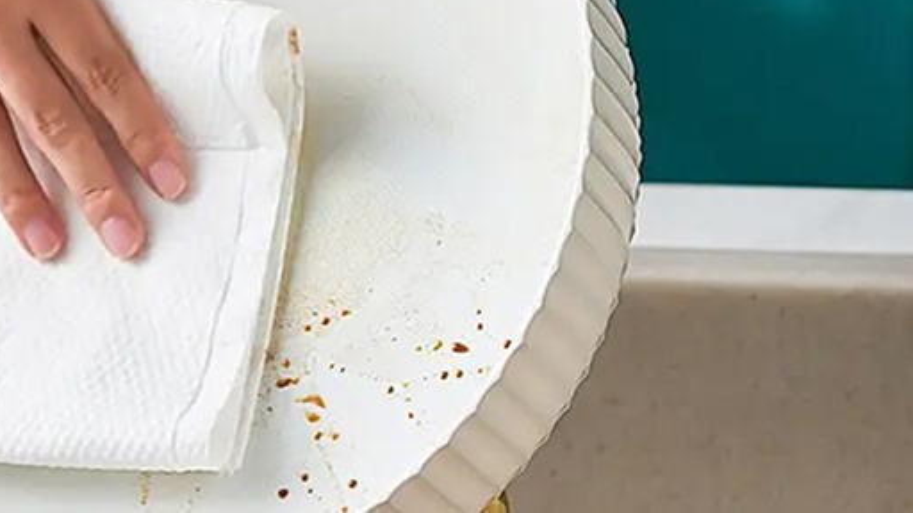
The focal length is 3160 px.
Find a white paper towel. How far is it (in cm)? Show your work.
Position in the image: (145, 312)
Opposite edges: (9, 462), (291, 27)
Size in the image = sqrt((291 - 9)**2 + (462 - 27)**2) = 518 px
True size ~ 16.5 cm
Distance from the camera = focal length * true size / size in the image = 3160 * 16.5 / 518 = 100.7 cm
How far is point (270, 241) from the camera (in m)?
0.999
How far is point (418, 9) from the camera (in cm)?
103.2
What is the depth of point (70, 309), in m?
1.018
